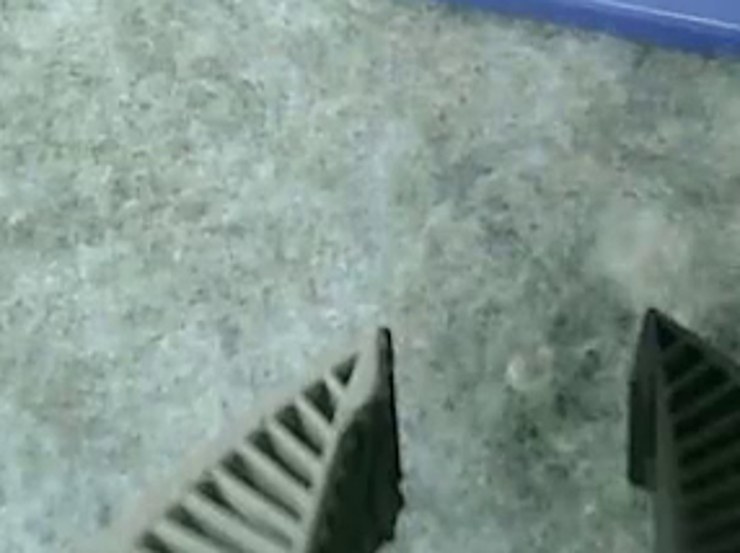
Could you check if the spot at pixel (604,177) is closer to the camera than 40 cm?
Yes
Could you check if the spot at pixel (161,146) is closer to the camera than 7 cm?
No
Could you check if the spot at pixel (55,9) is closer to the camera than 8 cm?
No
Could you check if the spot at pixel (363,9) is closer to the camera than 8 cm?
No
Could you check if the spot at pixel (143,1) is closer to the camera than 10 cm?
No
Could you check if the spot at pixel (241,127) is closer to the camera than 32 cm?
Yes
